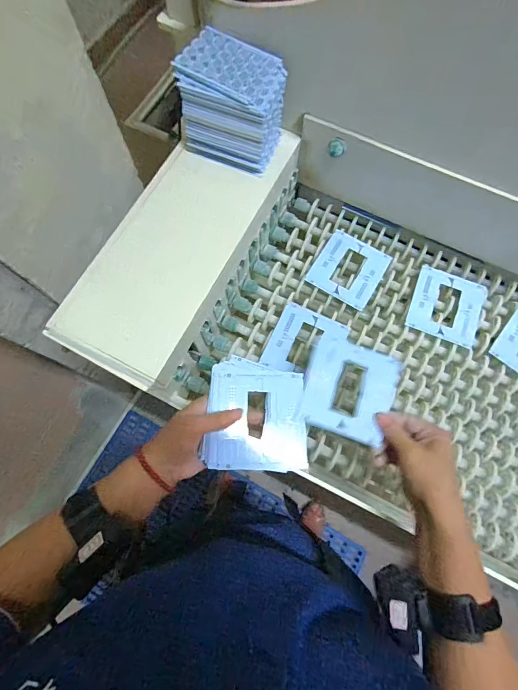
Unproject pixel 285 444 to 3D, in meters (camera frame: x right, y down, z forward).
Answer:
(0.030, 0.116, 0.410)

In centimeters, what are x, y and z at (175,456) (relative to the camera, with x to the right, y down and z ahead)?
(-9.4, 12.6, 40.1)

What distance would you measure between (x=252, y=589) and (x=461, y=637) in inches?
8.14

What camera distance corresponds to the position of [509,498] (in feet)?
1.57

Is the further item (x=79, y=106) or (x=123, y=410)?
(x=123, y=410)

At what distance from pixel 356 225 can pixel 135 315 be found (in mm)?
383

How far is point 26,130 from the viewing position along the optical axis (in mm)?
556

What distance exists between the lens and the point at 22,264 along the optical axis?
0.65m

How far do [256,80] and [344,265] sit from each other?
274mm

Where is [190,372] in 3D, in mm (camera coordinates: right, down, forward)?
(-101, 40, 520)

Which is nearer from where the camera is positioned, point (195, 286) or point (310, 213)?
point (195, 286)

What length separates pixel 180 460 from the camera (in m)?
0.40

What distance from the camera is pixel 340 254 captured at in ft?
1.84

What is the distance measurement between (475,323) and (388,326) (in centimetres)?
12.8

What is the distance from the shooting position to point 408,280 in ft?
1.82

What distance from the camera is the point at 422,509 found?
369mm

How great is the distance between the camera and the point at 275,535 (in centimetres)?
42.4

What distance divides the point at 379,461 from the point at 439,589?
127 millimetres

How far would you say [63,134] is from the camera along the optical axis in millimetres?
608

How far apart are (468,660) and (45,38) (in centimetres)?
91.1

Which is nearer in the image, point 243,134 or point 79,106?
point 243,134

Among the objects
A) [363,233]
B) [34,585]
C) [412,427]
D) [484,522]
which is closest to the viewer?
[34,585]

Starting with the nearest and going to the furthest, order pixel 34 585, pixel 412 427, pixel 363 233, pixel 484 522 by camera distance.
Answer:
1. pixel 34 585
2. pixel 412 427
3. pixel 484 522
4. pixel 363 233
